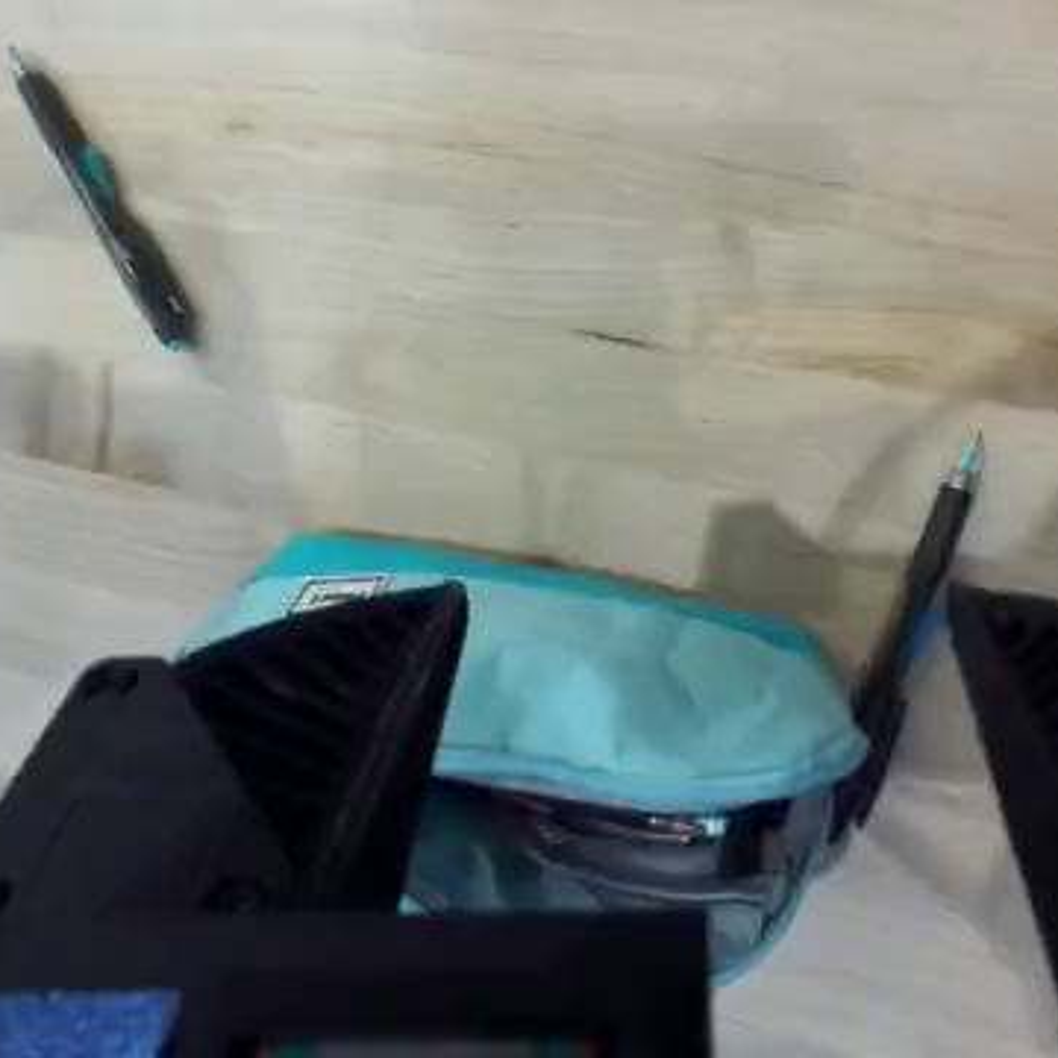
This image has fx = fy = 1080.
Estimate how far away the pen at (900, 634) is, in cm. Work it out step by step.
True size ≈ 12.7 cm
Edges: (840, 824), (956, 463)
Size in the image = √((956 - 840)² + (824 - 463)²) = 379 px
Depth = focal length × true size / size in the image = 1080 × 12.7 / 379 = 36.2 cm
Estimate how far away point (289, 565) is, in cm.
38.9
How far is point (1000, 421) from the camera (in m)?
0.350
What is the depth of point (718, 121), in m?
0.369
